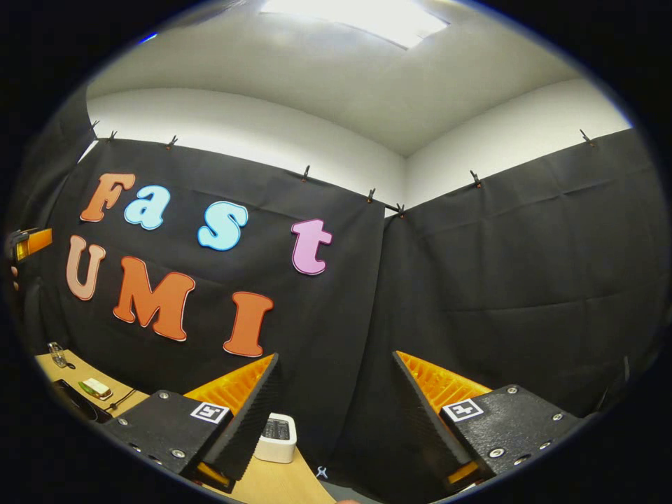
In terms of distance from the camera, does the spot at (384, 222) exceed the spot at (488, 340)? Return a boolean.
True
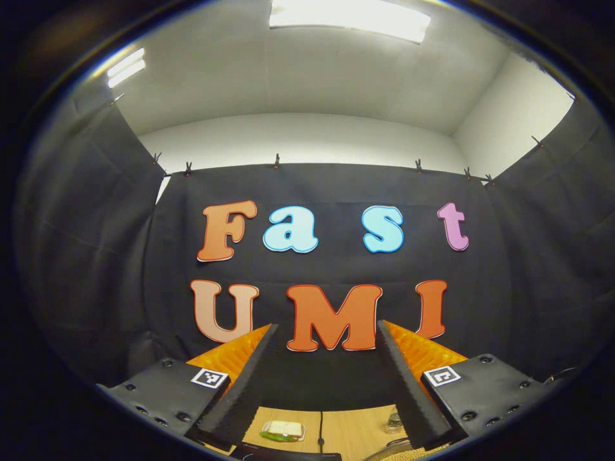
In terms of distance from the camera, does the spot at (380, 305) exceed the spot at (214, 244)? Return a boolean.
False
